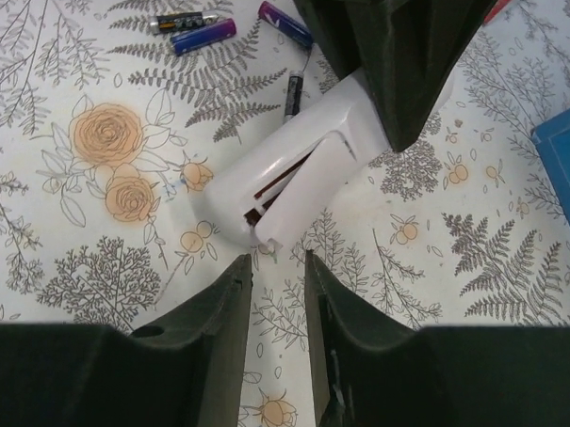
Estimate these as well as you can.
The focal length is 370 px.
In camera coordinates, the spot at pixel (12,30) has a depth of 21.6 cm.
The spot at pixel (65,83) appears at a camera distance of 21.5 cm.
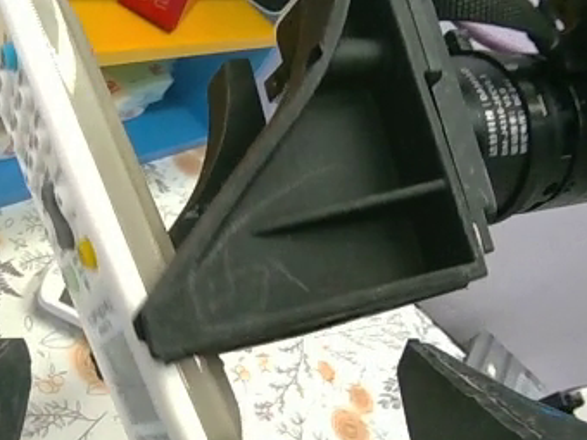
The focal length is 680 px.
In camera coordinates, the spot at pixel (340,421) has a depth of 55.5 cm.
The spot at pixel (119,164) appears at a camera distance of 15.4 cm.
